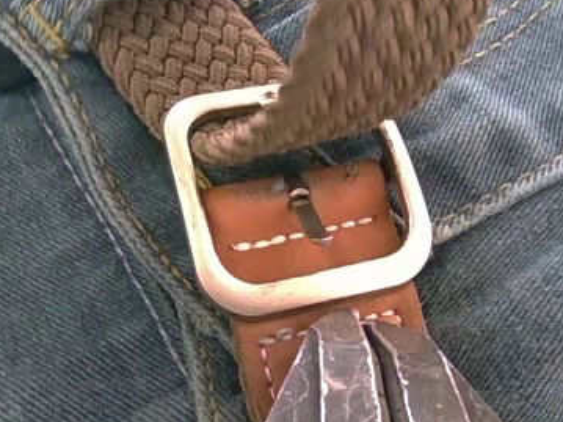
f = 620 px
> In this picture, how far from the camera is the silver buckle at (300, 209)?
Its depth is about 10.3cm.
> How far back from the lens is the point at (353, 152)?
Close to 11.0cm.
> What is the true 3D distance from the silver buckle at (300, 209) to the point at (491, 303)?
Roughly 3.5cm.
